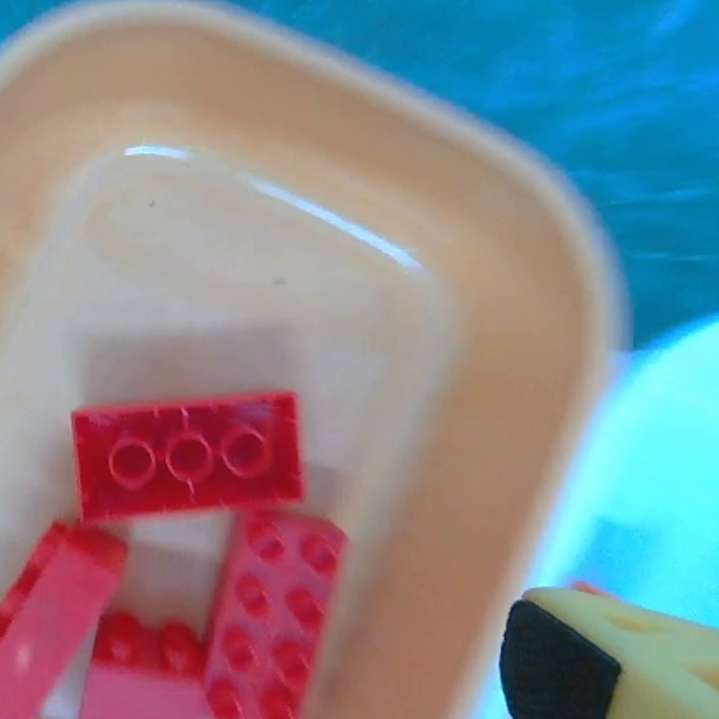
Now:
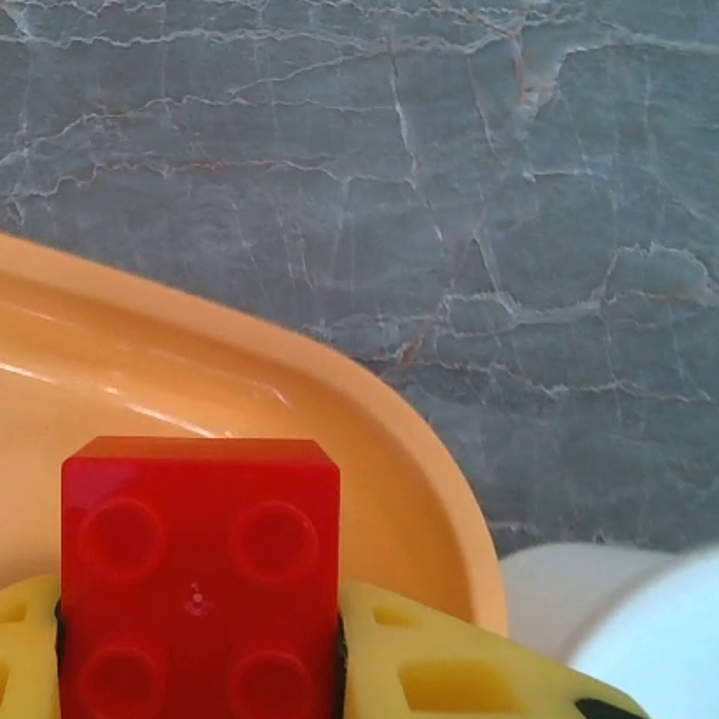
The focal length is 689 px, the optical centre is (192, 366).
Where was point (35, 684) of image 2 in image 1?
on the gripper
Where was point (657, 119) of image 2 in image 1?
out of view
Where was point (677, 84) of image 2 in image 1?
out of view
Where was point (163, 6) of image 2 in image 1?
out of view
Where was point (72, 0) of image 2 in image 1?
out of view
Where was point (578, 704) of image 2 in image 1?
on the gripper
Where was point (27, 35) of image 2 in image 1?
out of view
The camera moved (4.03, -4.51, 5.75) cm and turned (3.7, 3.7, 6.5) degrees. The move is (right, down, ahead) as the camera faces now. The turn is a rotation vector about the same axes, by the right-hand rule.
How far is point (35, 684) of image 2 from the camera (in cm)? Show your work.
In image 1: it moves with the camera, so can't triangulate
Estimated depth ≈ 6.5 cm
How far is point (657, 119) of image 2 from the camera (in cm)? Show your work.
In image 1: out of view, so can't triangulate
Estimated depth ≈ 18.7 cm
